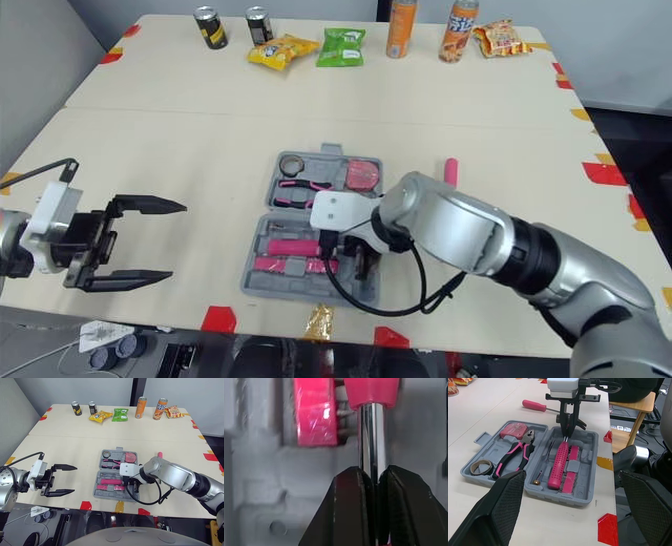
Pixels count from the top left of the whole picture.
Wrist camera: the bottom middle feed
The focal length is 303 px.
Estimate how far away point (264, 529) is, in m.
0.137
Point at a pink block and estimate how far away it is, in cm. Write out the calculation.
Pixel: (314, 383)
Opposite edges: (294, 386), (333, 384)
Size in pixels = sqrt((333 - 294)^2 + (386 - 384)^2) = 39 px
Real size: about 1.6 cm
Depth = focal length * real size / size in pixels = 303 * 1.6 / 39 = 12.4 cm
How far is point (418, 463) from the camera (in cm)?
12.4
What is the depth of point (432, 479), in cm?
12.5
